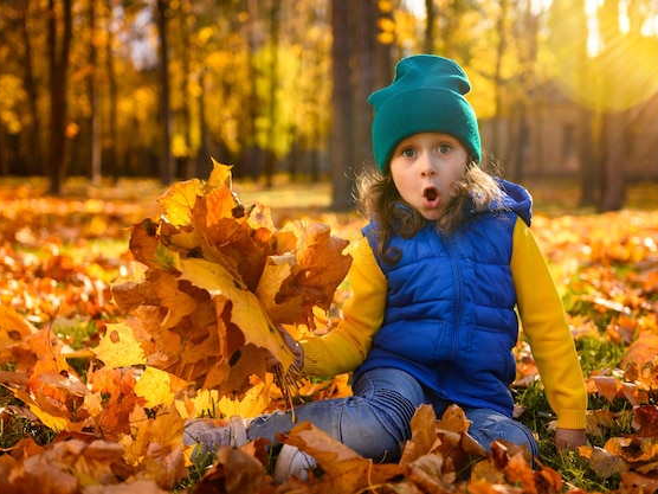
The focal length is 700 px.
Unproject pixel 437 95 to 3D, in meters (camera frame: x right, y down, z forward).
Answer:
(0.32, -0.45, 2.10)

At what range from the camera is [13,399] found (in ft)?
7.53

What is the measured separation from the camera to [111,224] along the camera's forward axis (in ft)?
30.0

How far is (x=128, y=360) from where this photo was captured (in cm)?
188

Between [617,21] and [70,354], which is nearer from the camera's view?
[70,354]

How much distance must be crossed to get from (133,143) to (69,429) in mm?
38624

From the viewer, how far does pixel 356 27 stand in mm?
11527

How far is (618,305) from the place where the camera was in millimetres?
3646

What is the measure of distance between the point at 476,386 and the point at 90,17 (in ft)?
61.8

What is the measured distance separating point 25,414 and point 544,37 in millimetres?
22323

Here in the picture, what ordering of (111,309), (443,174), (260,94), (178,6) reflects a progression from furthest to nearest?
1. (260,94)
2. (178,6)
3. (111,309)
4. (443,174)

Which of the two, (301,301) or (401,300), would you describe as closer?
(301,301)

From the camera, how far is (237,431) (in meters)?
1.92

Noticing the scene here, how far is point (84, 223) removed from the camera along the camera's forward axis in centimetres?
918

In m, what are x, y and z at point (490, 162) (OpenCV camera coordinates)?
(0.58, -0.30, 2.50)

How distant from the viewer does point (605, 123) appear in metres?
12.4

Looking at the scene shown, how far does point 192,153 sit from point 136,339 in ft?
93.9

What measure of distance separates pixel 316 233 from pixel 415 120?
0.54 m

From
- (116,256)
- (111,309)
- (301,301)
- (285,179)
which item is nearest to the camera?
(301,301)

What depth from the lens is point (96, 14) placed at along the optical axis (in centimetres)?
1898

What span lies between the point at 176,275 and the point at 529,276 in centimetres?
110

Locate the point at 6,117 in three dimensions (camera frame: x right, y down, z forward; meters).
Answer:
(-13.05, -5.22, 28.52)

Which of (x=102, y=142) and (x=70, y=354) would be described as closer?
(x=70, y=354)
